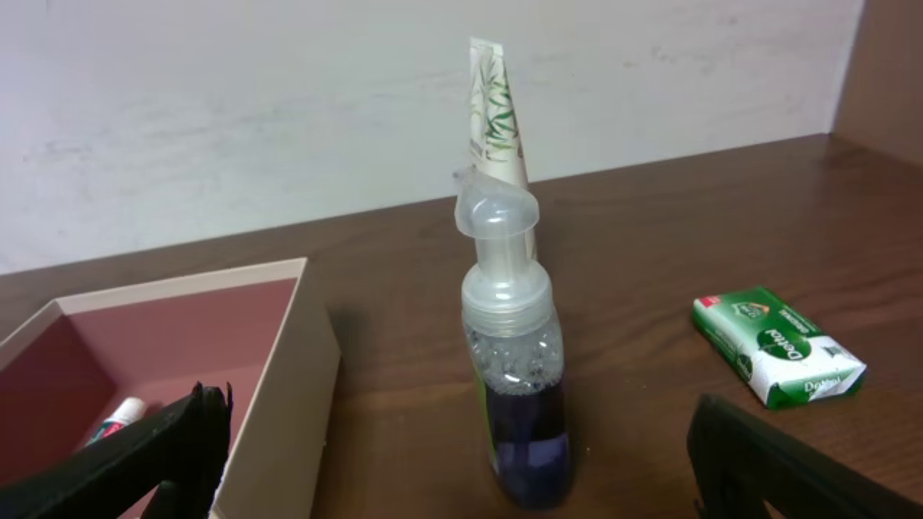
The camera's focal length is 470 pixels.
If the bottle seen at (x=508, y=304) were shoved sideways into the green packet seen at (x=796, y=366), which side of the bottle seen at (x=508, y=304) would take the hit, left or right, as the camera sees it? -> Right.
To give the bottle seen at (x=508, y=304) more sideways clearance from the green packet seen at (x=796, y=366), which way should the bottle seen at (x=508, y=304) be slid in the image, right or left? -> Left.
